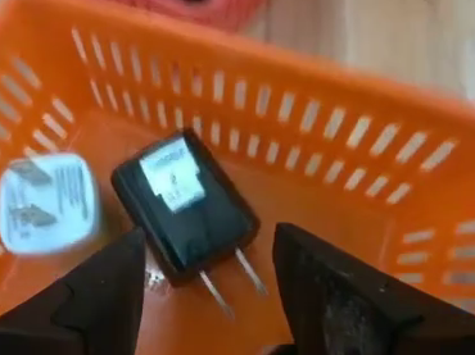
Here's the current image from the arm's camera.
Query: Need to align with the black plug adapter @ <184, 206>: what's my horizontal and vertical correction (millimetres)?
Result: left 8 millimeters, up 2 millimeters
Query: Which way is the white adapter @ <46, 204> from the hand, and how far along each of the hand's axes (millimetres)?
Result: left 50 millimeters, up 1 millimeter, forward 20 millimeters
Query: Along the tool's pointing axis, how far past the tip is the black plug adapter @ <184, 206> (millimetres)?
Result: 18 millimeters
